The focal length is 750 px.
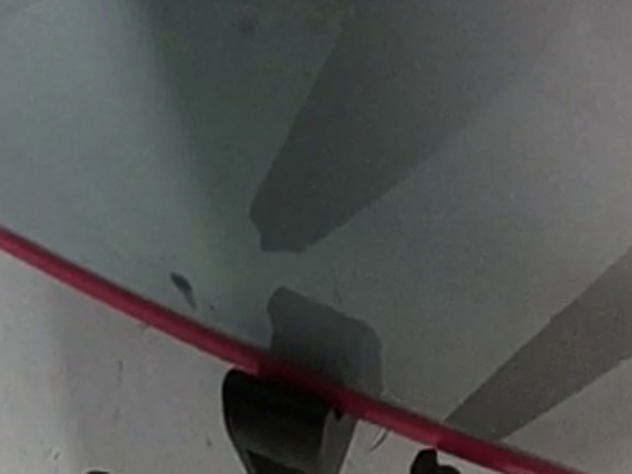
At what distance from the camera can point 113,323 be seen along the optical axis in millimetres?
137

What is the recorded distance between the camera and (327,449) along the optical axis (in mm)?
114

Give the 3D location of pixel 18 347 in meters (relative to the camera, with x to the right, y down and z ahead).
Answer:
(-0.060, 0.024, 0.144)

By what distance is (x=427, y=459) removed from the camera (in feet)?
0.31

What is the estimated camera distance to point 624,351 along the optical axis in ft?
0.31

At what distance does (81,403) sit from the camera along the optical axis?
5.51 inches

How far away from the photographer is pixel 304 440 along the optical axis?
0.364ft

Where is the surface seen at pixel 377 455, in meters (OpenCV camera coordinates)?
(0.011, 0.037, 0.124)

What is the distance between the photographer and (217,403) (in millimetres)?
131

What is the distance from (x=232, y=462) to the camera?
0.430 ft

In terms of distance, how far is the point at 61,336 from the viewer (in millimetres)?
141
